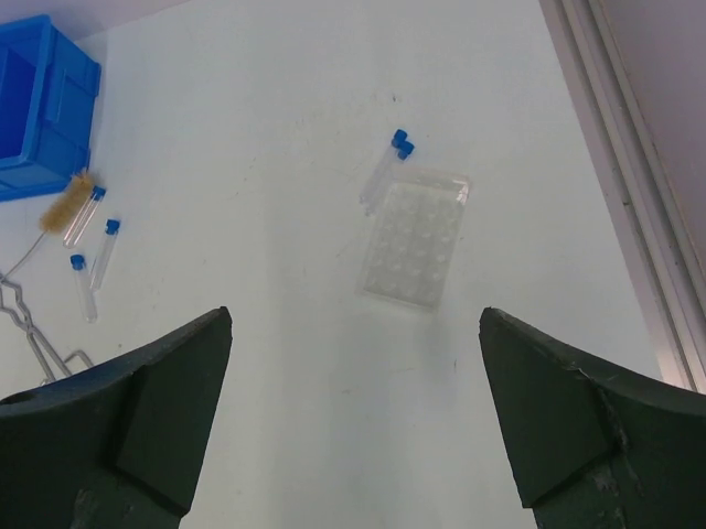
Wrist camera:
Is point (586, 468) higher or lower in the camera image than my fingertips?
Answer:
In the camera image, point (586, 468) appears lower than the fingertips.
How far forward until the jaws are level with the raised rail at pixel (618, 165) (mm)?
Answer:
Something like 252 mm.
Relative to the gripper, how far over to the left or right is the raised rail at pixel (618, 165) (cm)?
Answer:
About 25.0 cm right.
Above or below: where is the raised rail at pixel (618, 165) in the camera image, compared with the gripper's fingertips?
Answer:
The raised rail at pixel (618, 165) appears above the gripper's fingertips in the camera image.
